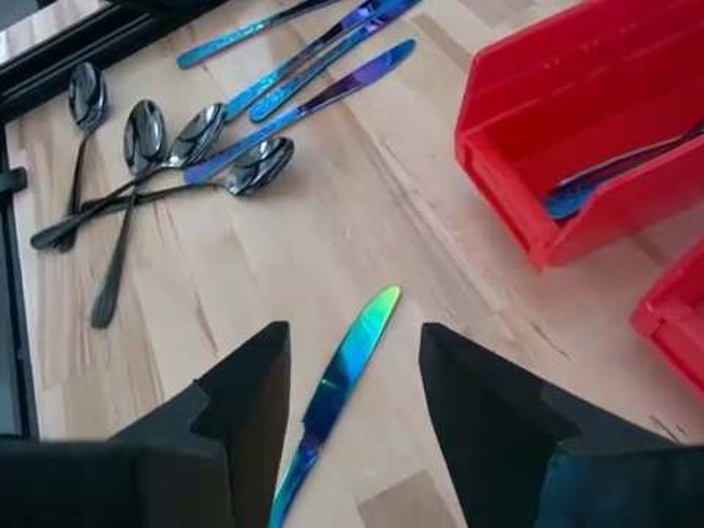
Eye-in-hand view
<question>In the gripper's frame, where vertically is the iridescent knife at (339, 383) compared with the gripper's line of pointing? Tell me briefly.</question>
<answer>Jog 117 millimetres down.</answer>
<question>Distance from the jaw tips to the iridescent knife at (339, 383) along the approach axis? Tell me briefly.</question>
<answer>It's 151 millimetres.</answer>
